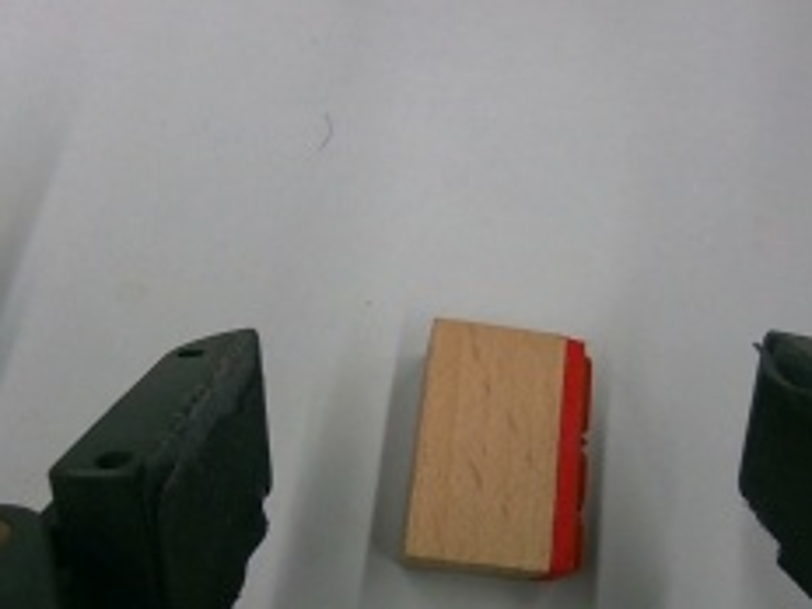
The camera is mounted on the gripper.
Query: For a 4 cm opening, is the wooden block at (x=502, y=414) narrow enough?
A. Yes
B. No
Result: A.
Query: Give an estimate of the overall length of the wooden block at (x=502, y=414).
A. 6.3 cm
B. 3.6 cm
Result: B.
